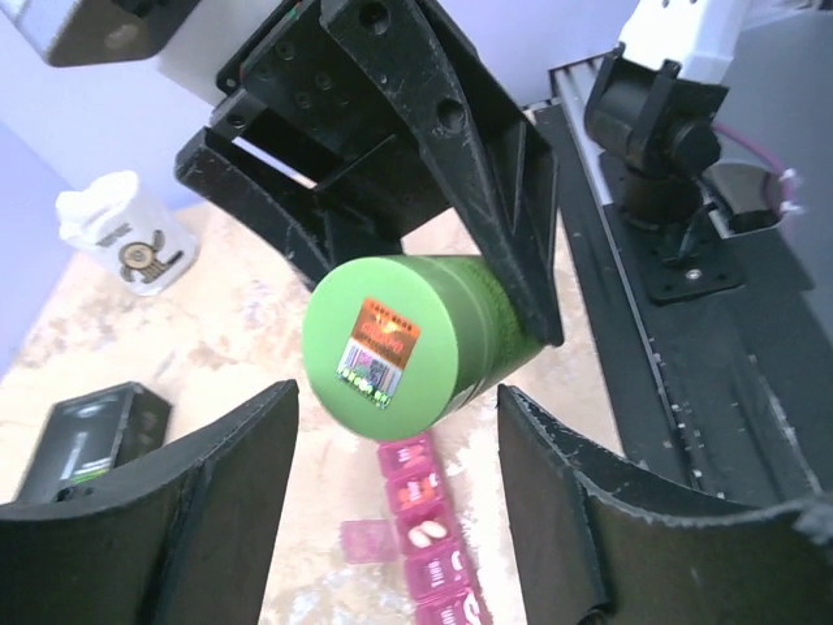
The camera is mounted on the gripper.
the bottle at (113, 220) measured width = 99 mm
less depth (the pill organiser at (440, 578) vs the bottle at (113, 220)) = the pill organiser
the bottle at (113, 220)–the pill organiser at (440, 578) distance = 515 mm
